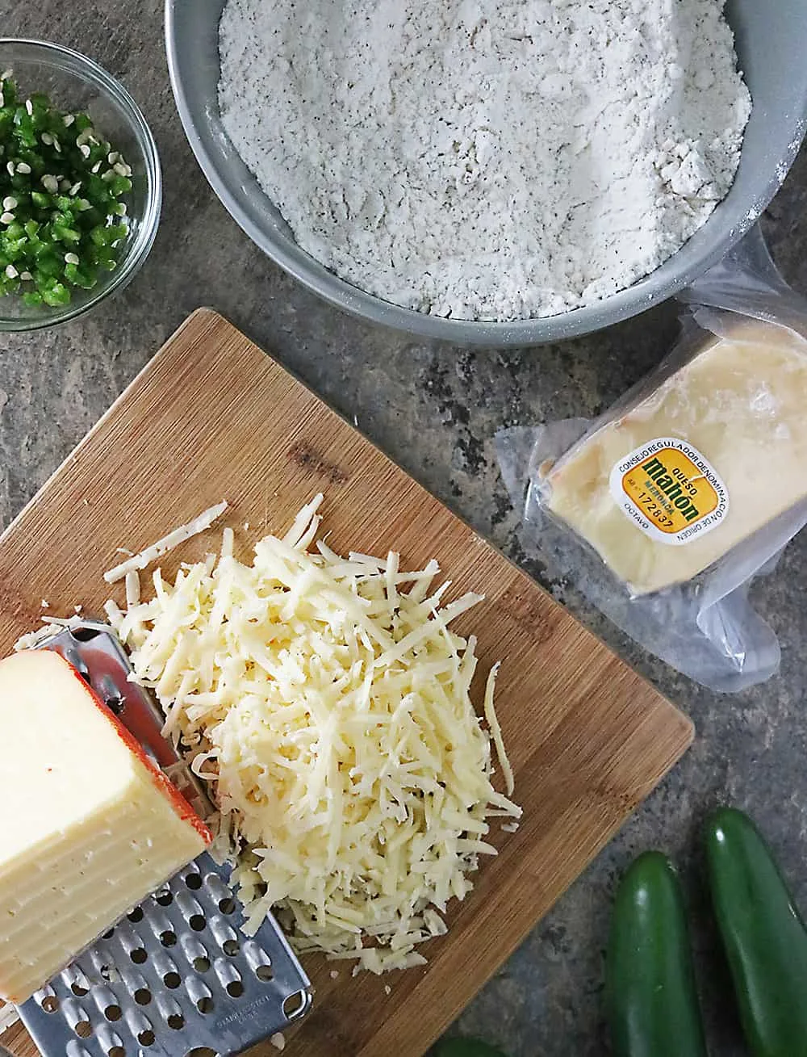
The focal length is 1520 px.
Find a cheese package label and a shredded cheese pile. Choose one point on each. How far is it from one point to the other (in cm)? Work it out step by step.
Cheese package label: at (670, 491), depth ≈ 50.9 cm
Shredded cheese pile: at (328, 732), depth ≈ 46.9 cm
Difference across the image ≈ 13.6 cm
Depth difference = 50.9 − 46.9 = 4.0 cm
Total distance = √(difference across the image² + depth difference²) = √(13.6² + 4.0²) = 14.2 cm
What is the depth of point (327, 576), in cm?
49.1
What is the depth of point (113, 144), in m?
0.518
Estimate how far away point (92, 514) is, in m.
0.510
